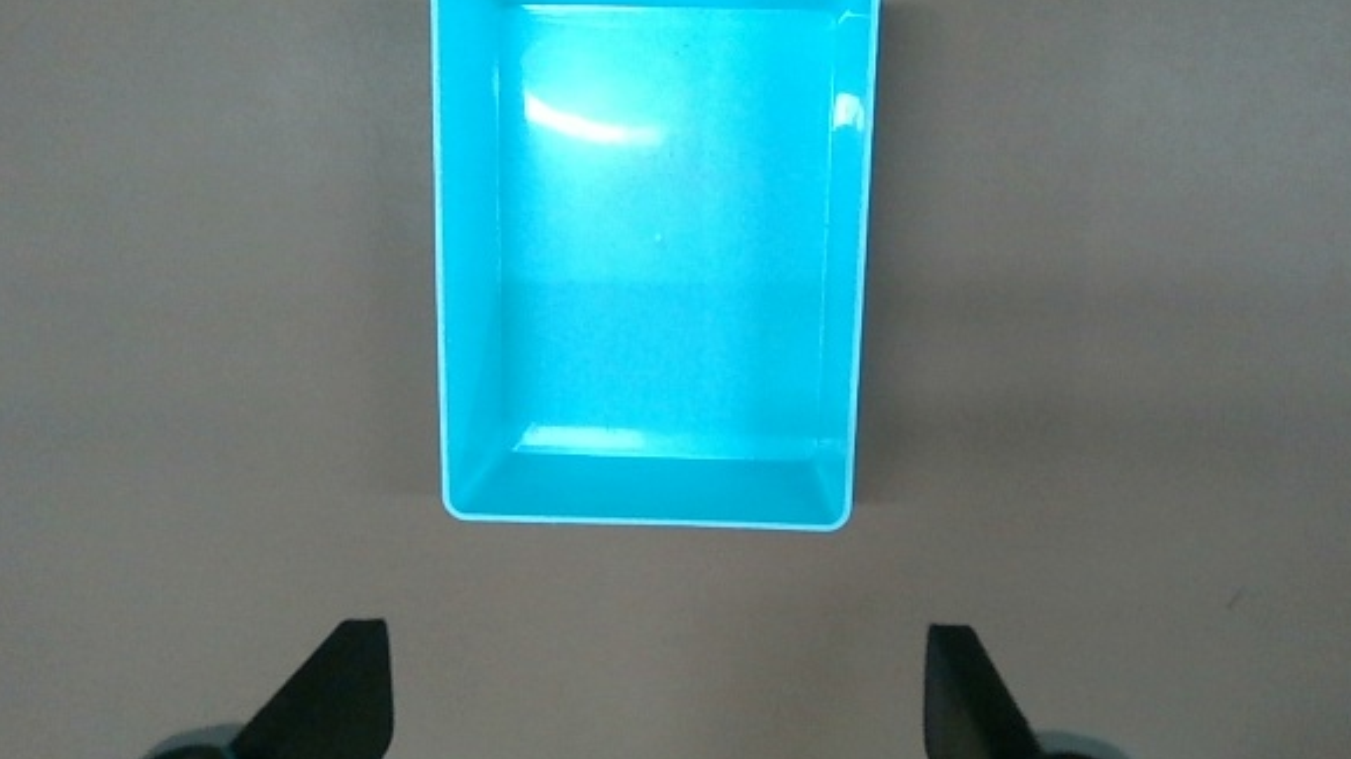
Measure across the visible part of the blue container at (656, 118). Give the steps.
True size ≈ 24.6 cm
Opposite edges: (439, 235), (865, 245)
Size in pixels = √((865 − 439)² + (245 − 235)²) = 426 px
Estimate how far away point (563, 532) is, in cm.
64.4
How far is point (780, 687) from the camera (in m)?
0.66
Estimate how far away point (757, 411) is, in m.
0.63
